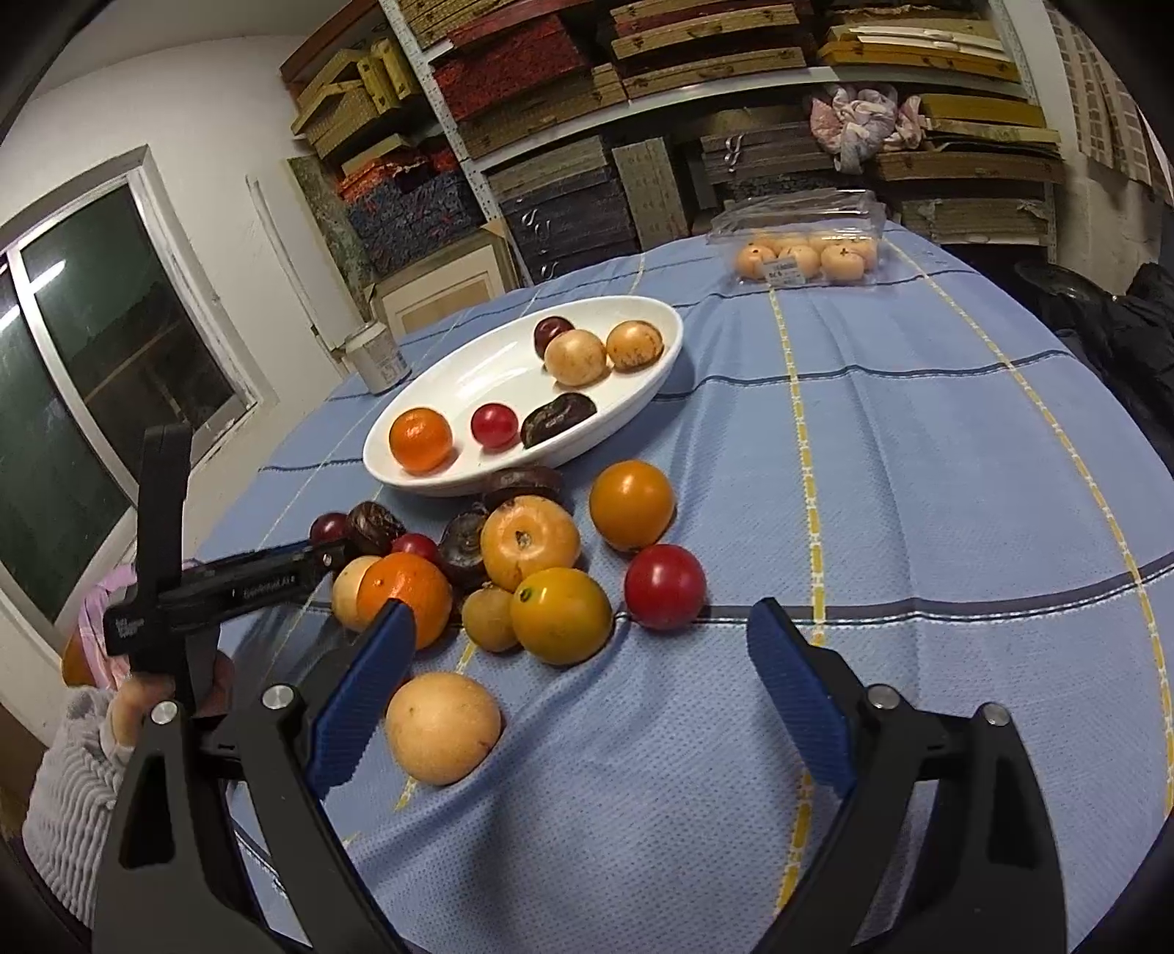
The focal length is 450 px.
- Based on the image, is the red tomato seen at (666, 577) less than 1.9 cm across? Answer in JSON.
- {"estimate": false}
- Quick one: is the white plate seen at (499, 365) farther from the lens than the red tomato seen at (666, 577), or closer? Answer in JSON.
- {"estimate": "farther"}
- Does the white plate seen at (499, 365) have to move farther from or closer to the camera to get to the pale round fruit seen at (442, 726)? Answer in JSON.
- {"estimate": "closer"}
